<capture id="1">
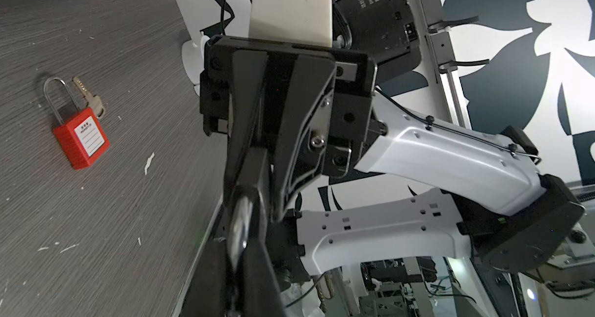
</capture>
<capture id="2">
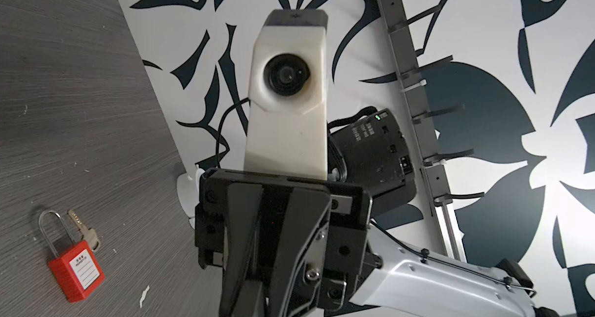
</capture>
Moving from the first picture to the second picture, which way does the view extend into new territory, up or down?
Up

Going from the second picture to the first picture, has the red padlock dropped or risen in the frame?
Risen

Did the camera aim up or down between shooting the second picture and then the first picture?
Down

